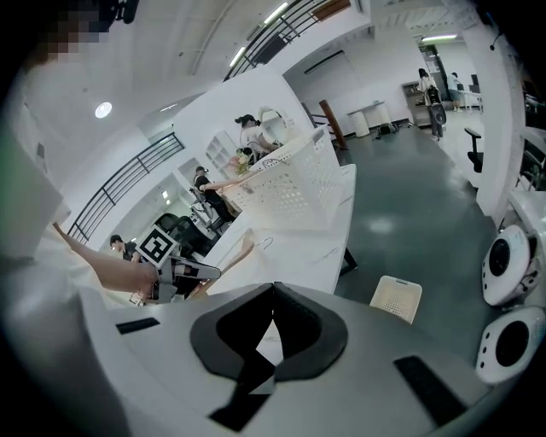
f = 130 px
Guess how far the point at (364, 189) is from the lens. Report lengths in m.

1.44

The point at (182, 144) or the point at (199, 255): which one is nearer the camera?

point at (199, 255)

For this image, is the point at (368, 136) less than 1.3m away from the camera?

No.

